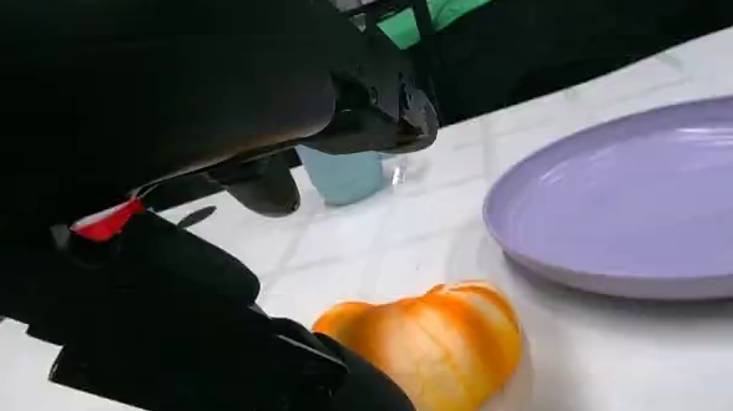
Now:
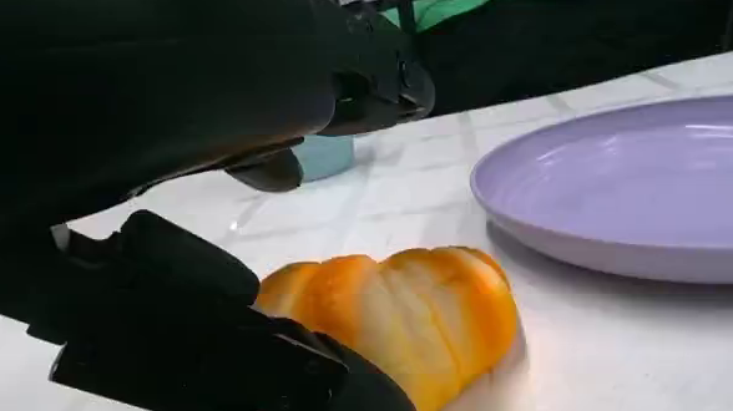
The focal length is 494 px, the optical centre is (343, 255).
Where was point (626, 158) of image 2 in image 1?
[630, 168]
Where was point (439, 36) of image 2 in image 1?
[457, 32]
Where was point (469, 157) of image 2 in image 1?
[488, 172]
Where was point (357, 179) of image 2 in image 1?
[388, 200]
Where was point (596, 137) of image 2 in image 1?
[602, 148]
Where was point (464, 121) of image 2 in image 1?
[486, 126]
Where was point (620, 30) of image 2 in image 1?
[640, 2]
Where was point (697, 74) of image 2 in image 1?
[712, 55]
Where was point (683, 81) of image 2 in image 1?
[698, 65]
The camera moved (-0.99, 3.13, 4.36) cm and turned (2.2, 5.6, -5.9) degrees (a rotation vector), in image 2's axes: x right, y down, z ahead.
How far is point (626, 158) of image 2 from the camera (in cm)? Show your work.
In image 1: (630, 168)
Lens distortion: small
Corrected for the turn = (630, 168) rotated by (-2.2, -5.6, 5.9) degrees = (574, 217)
Disparity in y = 217 - 158 = 59 px
Pixels from centre = 217 - 255 = -38 px
Depth = (focal length × move down - pixels from centre × move ahead) / disparity = (494 × 3.13 - (-38) × 4.36) / 59 = (1546.22 - (-165.68)) / 59 = 1711.9 / 59 = 29.0 cm
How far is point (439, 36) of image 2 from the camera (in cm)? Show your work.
In image 1: (457, 32)
Lens distortion: small
Corrected for the turn = (457, 32) rotated by (-2.2, -5.6, 5.9) degrees = (426, 68)
Disparity in y = 68 - 36 = 32 px
Pixels from centre = 68 - 255 = -187 px
Depth = (focal length × move down - pixels from centre × move ahead) / disparity = (494 × 3.13 - (-187) × 4.36) / 32 = (1546.22 - (-815.32)) / 32 = 2361.54 / 32 = 73.8 cm
